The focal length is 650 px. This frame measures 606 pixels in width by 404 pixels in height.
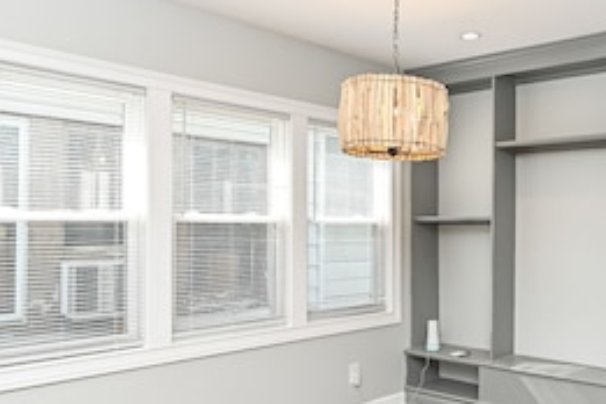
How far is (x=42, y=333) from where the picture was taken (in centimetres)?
339

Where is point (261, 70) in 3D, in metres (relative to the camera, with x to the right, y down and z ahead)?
(-0.21, -0.78, 4.17)

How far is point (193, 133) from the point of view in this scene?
3887mm

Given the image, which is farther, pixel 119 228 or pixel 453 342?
pixel 453 342

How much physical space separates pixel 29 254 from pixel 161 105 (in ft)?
3.19

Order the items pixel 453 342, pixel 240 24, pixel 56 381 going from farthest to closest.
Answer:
pixel 453 342 > pixel 240 24 > pixel 56 381

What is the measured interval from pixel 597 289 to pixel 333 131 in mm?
2101

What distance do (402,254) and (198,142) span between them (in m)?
1.81

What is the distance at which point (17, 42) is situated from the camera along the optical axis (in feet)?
10.9

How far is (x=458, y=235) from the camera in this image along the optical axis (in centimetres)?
500

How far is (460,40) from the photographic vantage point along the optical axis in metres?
4.18

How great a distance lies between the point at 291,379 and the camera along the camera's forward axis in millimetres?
4224

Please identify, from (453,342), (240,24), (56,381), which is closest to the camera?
(56,381)

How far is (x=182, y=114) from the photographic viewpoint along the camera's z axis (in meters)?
3.84

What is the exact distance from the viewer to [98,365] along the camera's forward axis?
350 cm

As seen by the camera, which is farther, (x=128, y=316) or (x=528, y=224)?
(x=528, y=224)

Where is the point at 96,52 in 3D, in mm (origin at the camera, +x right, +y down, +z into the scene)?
(-947, -718, 3554)

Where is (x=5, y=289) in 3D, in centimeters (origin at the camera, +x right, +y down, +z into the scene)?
(-126, 40, 329)

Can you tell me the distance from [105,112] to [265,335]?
1541 millimetres

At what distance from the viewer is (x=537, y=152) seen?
176 inches

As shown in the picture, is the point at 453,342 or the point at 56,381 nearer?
the point at 56,381

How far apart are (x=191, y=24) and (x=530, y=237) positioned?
2.60 metres

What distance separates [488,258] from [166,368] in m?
2.39
